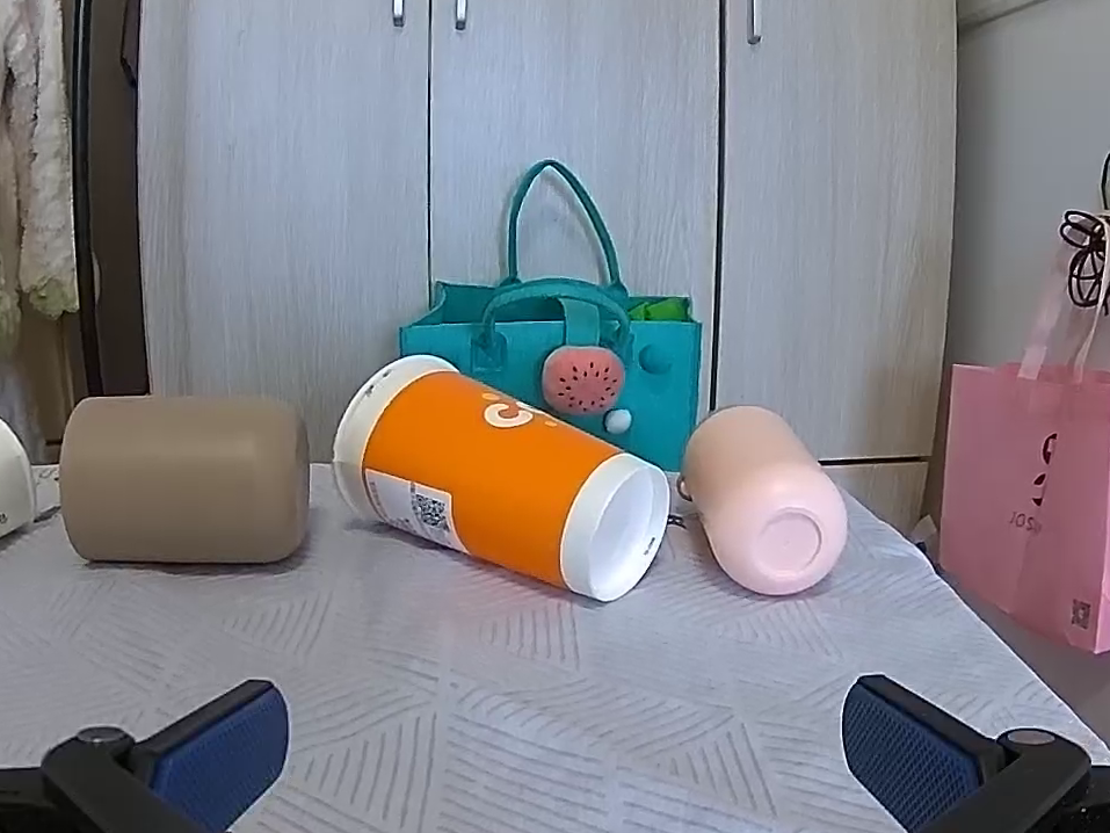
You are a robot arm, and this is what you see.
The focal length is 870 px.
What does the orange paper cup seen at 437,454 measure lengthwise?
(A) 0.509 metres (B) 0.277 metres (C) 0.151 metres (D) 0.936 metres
C
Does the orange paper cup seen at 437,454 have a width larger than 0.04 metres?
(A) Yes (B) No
A
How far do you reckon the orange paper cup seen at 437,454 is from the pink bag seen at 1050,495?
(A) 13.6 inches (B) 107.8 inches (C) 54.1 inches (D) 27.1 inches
D
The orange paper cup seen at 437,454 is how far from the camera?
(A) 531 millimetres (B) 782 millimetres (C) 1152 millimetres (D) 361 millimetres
D
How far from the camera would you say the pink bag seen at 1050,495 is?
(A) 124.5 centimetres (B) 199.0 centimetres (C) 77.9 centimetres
C
